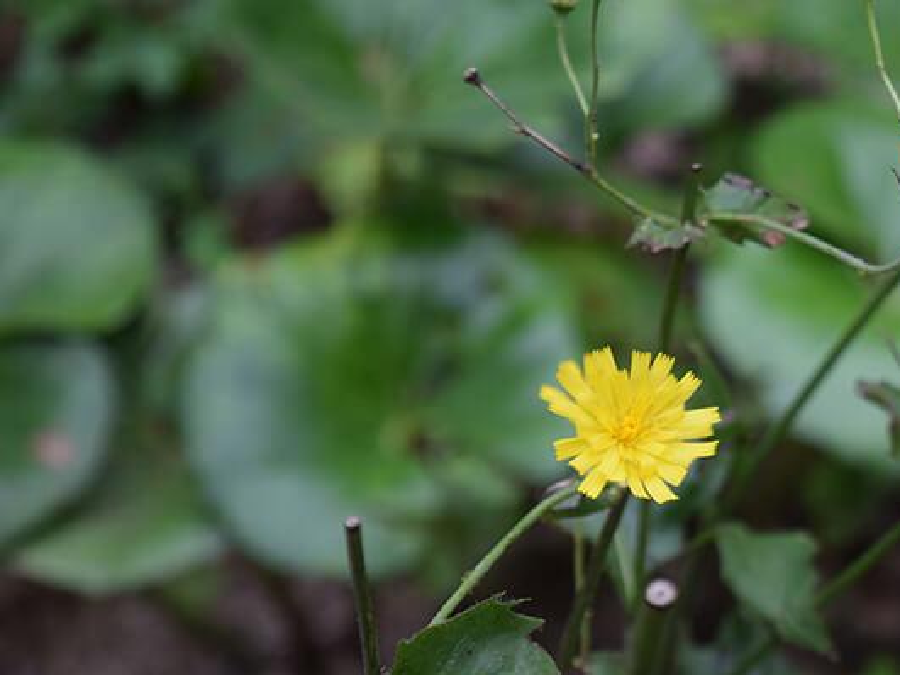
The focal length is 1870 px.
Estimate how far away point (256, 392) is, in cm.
59.3
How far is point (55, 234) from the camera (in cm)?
65.1
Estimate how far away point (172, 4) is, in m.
0.74
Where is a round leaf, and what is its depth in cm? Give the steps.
Pixel: (368, 397)
Edges: (195, 462), (561, 326)
Size in pixels = √((561 - 195)² + (462 - 326)²) = 390 px
Real size ≈ 12.6 cm
Depth = focal length · real size / size in pixels = 1870 · 12.6 / 390 = 60.4 cm
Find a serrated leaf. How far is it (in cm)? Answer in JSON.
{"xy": [472, 670], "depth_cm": 29.7}
